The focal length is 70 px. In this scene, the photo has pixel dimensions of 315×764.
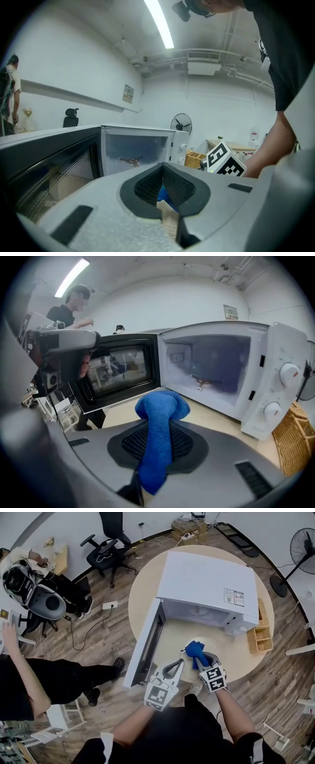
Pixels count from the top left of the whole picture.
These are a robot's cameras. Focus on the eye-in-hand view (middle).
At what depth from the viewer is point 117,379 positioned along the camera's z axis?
261 mm

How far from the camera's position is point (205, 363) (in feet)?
1.280

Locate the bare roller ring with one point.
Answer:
(204, 381)

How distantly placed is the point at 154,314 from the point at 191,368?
75.83 inches

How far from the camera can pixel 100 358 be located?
20.5cm

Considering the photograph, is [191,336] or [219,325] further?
[191,336]

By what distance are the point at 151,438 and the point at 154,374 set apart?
26.4cm

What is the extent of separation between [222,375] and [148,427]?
409 mm

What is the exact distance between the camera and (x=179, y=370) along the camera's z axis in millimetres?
421

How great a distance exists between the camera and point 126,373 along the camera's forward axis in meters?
0.277

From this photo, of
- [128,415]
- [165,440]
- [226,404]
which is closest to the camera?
[165,440]

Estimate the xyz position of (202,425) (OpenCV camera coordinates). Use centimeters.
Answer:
(12.0, 12.0, 17.4)

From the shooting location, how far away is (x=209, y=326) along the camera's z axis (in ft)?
0.449

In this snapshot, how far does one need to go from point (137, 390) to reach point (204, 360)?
40.8cm

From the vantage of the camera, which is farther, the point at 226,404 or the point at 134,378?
the point at 134,378

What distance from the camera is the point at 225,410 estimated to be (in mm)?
167

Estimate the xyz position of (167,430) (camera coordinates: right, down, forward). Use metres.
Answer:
(0.011, 0.066, 0.091)

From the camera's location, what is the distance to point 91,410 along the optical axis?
21.3 cm
